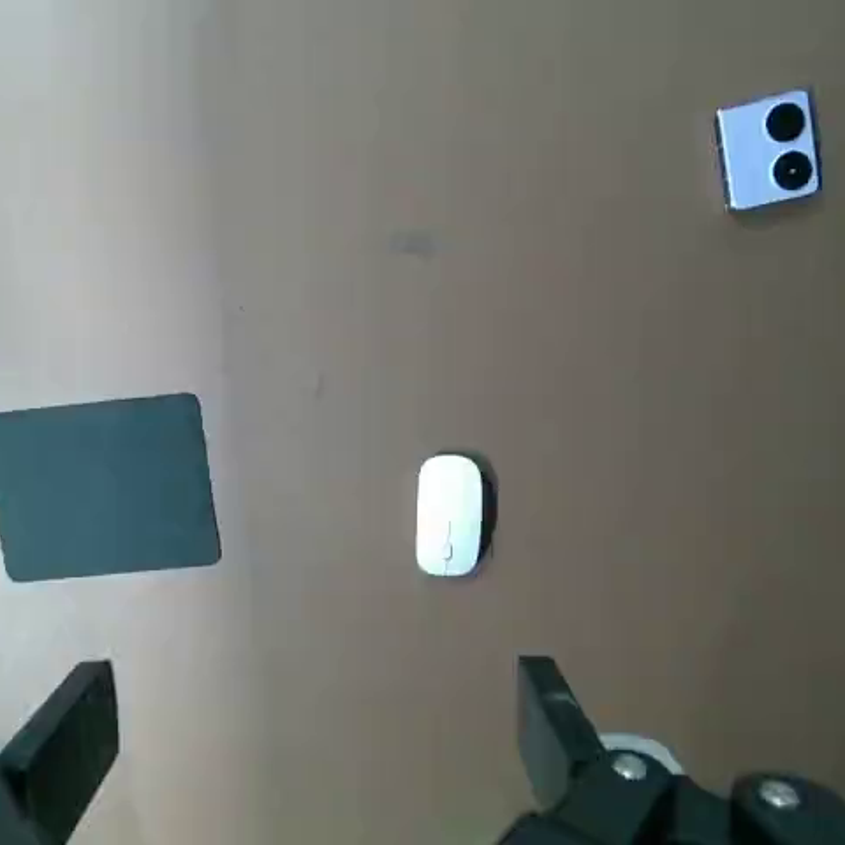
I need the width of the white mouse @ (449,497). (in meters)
0.058
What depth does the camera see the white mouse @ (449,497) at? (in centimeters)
60.7
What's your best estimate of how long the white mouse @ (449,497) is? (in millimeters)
110
